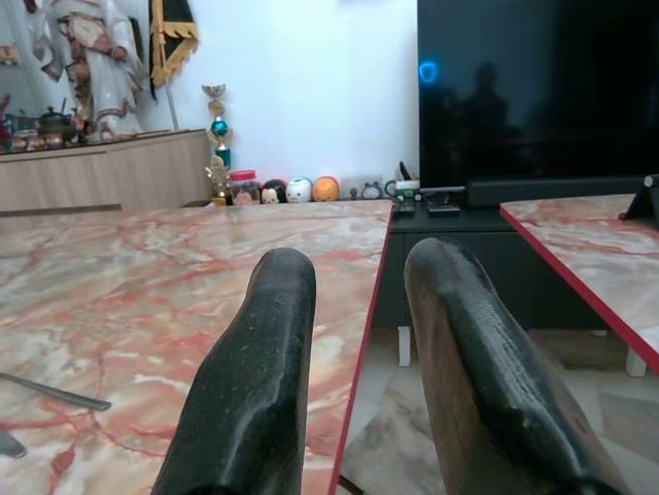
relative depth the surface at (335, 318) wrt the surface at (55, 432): 13.0 centimetres.
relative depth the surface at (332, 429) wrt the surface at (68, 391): -7.0 centimetres.
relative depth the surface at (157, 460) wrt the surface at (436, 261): 18.5 centimetres.
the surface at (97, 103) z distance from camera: 144.5 centimetres.
